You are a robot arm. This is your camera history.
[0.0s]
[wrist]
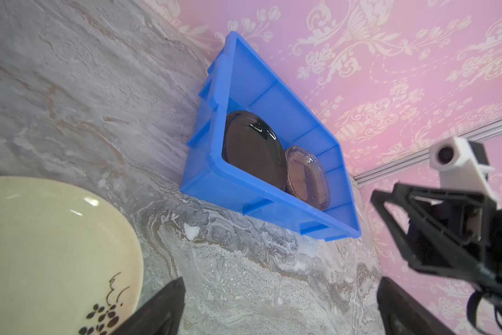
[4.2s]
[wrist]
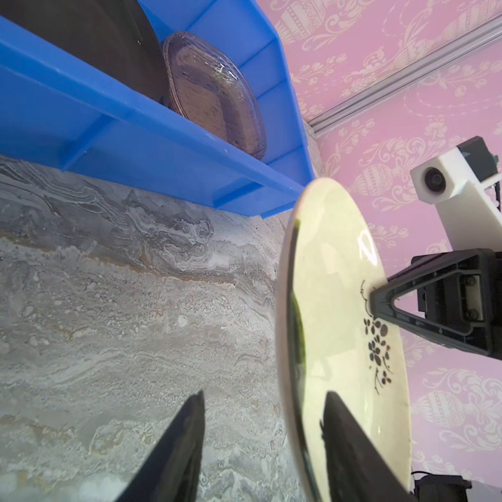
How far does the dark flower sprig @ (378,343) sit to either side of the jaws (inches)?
right 3.3
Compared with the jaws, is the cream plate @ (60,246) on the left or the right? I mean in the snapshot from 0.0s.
left
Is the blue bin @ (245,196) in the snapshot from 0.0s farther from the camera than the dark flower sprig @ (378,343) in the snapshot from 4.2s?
Yes
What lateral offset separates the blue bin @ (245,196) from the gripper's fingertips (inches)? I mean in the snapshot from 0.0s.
left 1.8
